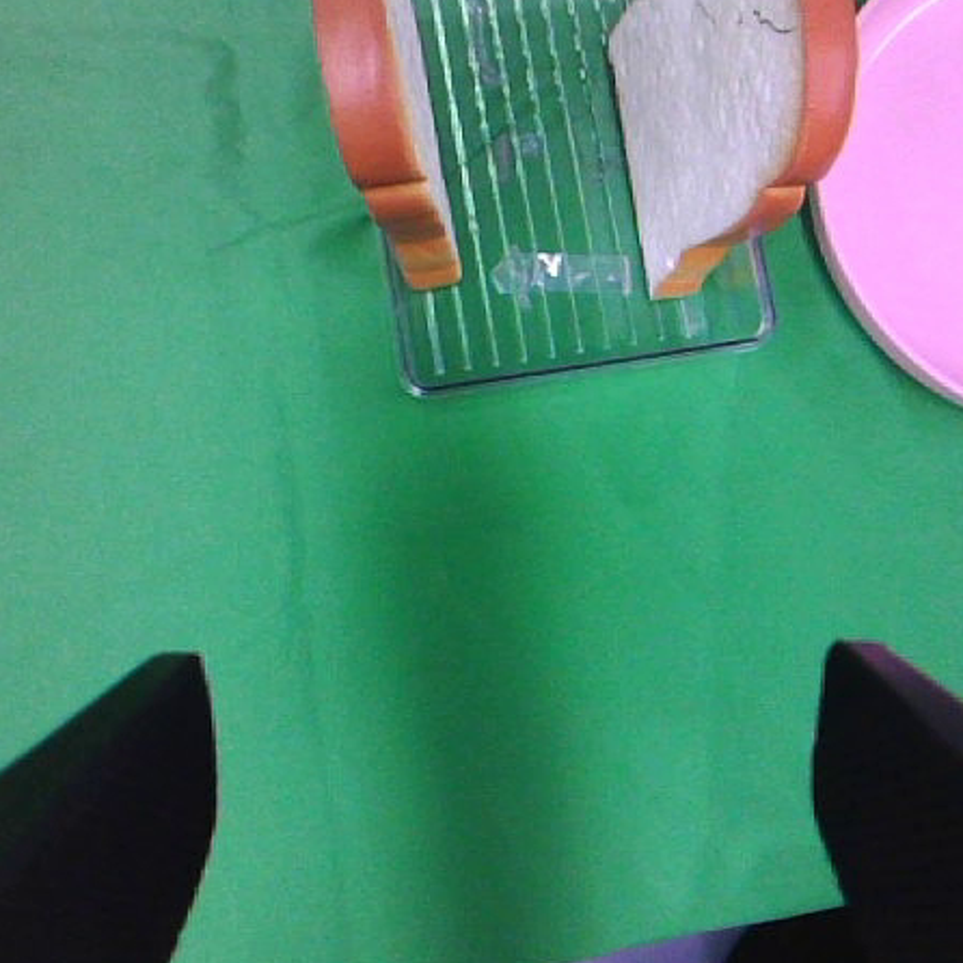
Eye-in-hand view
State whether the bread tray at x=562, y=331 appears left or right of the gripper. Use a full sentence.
With respect to the fingers, the bread tray at x=562, y=331 is located on the right.
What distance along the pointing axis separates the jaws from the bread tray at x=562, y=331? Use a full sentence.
The along-axis distance from the fingertips to the bread tray at x=562, y=331 works out to 30.1 cm.
